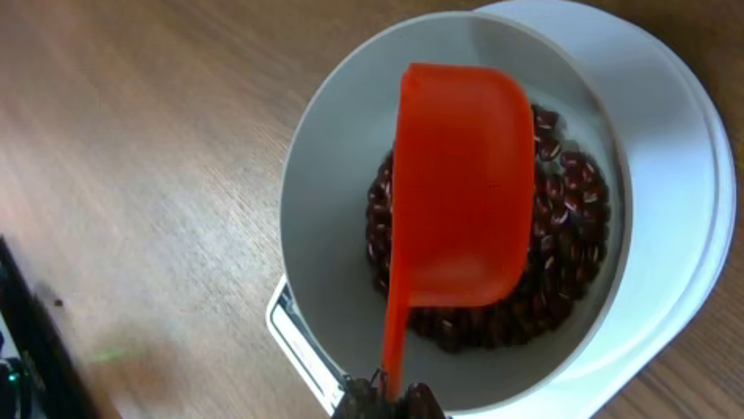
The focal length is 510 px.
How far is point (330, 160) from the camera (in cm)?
19.5
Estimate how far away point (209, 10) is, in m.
0.358
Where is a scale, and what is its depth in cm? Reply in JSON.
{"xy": [647, 88], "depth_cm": 16.2}
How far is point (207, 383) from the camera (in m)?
0.343
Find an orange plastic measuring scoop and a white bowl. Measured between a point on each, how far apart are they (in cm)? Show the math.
Orange plastic measuring scoop: at (462, 184), depth ≈ 9.8 cm
White bowl: at (476, 378), depth ≈ 16.3 cm
Offset in the image plane ≈ 5.9 cm
Depth offset = 16.3 − 9.8 = 6.5 cm
Distance = √(offset in the image plane² + depth offset²) = √(5.9² + 6.5²) = 8.8 cm
